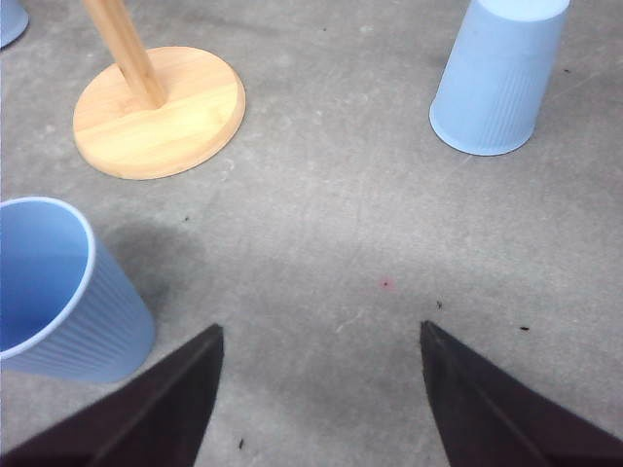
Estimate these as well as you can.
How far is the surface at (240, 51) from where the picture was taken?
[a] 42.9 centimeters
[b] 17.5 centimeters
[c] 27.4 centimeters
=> [a] 42.9 centimeters
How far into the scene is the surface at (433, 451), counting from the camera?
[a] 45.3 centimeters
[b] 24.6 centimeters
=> [b] 24.6 centimeters
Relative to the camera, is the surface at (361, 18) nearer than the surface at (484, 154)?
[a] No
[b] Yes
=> [a] No
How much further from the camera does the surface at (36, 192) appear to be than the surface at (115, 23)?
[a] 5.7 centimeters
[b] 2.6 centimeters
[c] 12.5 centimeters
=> [a] 5.7 centimeters
